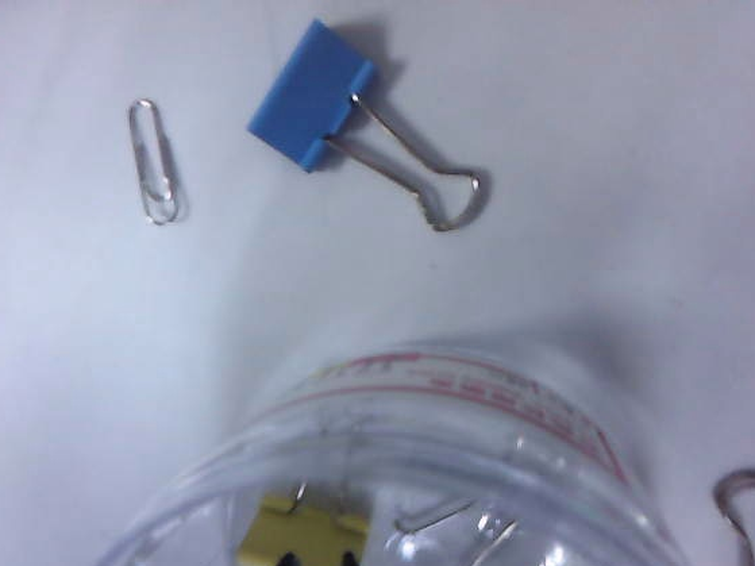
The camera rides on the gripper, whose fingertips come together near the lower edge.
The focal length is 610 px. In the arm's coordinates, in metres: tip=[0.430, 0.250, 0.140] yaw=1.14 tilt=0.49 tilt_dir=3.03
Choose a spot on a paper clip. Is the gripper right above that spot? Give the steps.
Paper clip: at (158, 189)
Spot straight below the gripper: (376, 471)
Gap right in the image ≈ -0.052 m
Gap up in the image ≈ 0.063 m
Image right, in the arm's axes = (cos(yaw), sin(yaw)) = (cos(1.14), sin(1.14)) = (0.418, 0.909)
Image up, in the arm's axes = (-sin(yaw), cos(yaw)) = (-0.909, 0.418)
Move = gap right × image right + gap up × image up = -0.052 × (0.418, 0.909) + 0.063 × (-0.909, 0.418) = (-0.079, -0.021) m
Target = tip + move = (0.430, 0.250) + (-0.079, -0.021) = (0.351, 0.229) m
Length of the move = √((-0.079)² + (-0.021)²) = 0.082 m
Lined up (within 0.02 m)? 0.082 ≥ 0.02, so no
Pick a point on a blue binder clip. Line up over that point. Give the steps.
Blue binder clip: at (323, 81)
Spot straight below the gripper: (376, 471)
Gap right in the image ≈ -0.011 m
Gap up in the image ≈ 0.083 m
Image right, in the arm's axes = (cos(yaw), sin(yaw)) = (cos(1.14), sin(1.14)) = (0.418, 0.909)
Image up, in the arm's axes = (-sin(yaw), cos(yaw)) = (-0.909, 0.418)
Move = gap right × image right + gap up × image up = -0.011 × (0.418, 0.909) + 0.083 × (-0.909, 0.418) = (-0.080, 0.025) m
Target = tip + move = (0.430, 0.250) + (-0.080, 0.025) = (0.350, 0.275) m
Length of the move = √((-0.080)² + 0.025²) = 0.084 m
Lined up before moving (within 0.02 m)? 0.084 ≥ 0.02, so no
